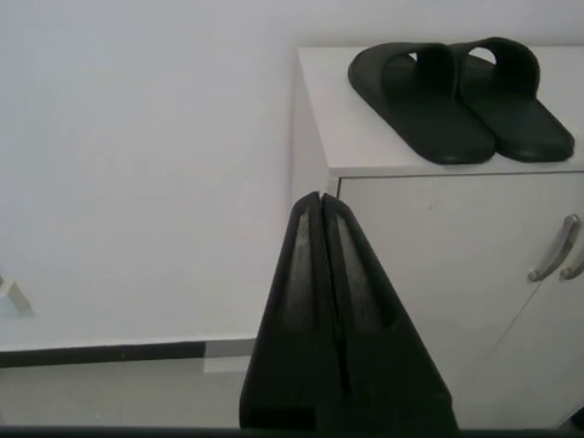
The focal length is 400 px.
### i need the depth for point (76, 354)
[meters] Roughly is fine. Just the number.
0.98

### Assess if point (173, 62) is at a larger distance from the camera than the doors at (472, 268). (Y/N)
Y

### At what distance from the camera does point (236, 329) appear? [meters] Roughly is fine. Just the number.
0.99

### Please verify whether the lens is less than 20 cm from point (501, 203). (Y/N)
N

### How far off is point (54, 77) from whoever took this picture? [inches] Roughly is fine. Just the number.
22

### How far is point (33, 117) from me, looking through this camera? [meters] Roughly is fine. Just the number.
0.59

